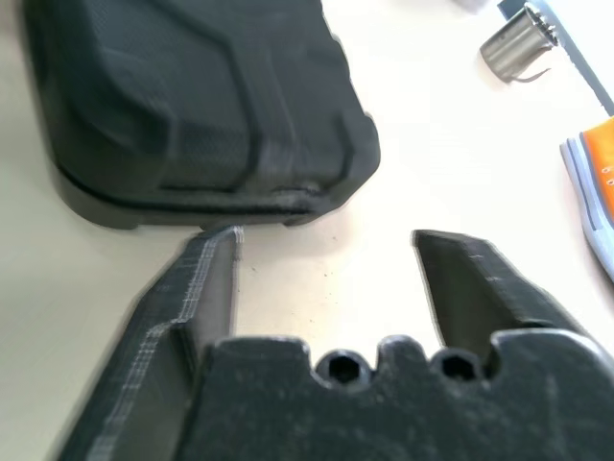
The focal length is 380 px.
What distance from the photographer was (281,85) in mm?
157

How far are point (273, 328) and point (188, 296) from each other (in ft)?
0.383

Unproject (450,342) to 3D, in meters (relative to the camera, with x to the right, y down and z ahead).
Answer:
(0.035, 0.027, 0.091)

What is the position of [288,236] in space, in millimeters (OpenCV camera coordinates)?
(-8, 4, 204)

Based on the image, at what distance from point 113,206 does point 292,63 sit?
9.6cm

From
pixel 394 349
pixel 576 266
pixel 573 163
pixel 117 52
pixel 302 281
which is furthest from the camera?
pixel 573 163

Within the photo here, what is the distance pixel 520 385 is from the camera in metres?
0.053

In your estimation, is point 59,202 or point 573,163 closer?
point 59,202

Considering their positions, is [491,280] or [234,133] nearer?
[491,280]

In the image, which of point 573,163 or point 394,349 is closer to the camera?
point 394,349

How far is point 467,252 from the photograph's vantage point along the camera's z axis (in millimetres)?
79

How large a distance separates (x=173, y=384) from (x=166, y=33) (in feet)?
0.396

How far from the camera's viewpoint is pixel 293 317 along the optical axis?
187 millimetres

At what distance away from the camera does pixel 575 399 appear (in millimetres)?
51

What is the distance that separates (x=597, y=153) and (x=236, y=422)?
579 millimetres

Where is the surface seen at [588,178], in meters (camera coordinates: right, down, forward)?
(0.348, -0.062, 0.464)

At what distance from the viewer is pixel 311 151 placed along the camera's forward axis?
15.9 cm

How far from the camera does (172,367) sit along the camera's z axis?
0.066 meters

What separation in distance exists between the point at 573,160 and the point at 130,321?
1.898 feet

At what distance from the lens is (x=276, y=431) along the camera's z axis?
0.158ft

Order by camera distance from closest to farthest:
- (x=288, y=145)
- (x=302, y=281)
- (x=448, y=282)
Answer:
1. (x=448, y=282)
2. (x=288, y=145)
3. (x=302, y=281)

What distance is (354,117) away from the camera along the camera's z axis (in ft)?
0.610
